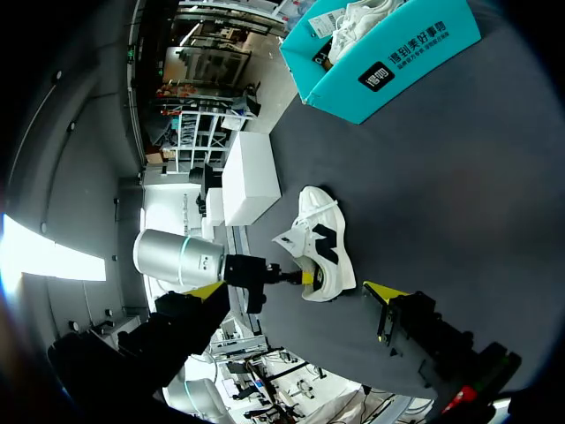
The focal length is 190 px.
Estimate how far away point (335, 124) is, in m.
0.431
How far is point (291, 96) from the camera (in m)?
2.014
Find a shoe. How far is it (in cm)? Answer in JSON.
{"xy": [328, 265], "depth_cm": 38.7}
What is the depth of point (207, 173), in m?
3.381
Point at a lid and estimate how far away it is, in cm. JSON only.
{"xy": [251, 177], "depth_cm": 64.1}
